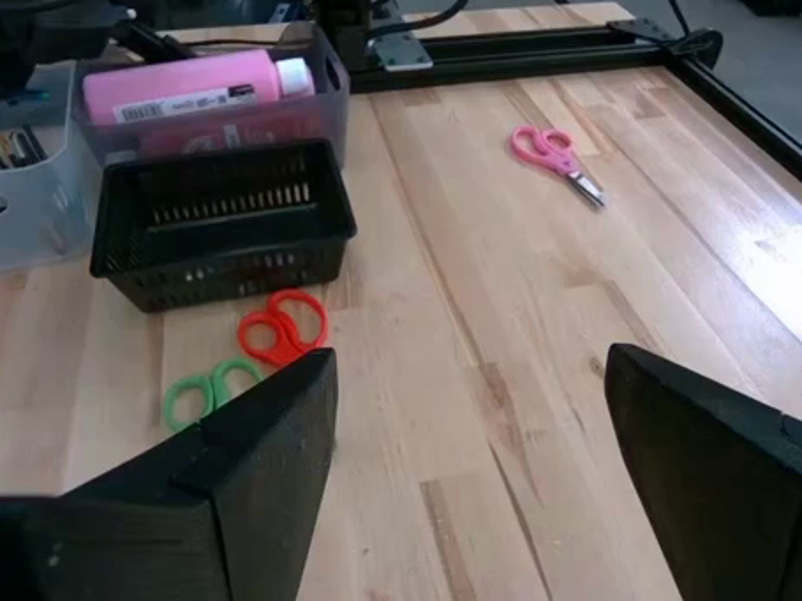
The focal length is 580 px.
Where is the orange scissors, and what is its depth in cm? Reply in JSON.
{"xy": [270, 316], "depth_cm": 36.8}
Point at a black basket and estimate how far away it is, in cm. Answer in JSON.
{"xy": [224, 222], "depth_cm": 43.4}
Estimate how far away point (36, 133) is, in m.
0.497
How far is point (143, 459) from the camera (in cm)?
6.5
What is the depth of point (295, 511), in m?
0.081
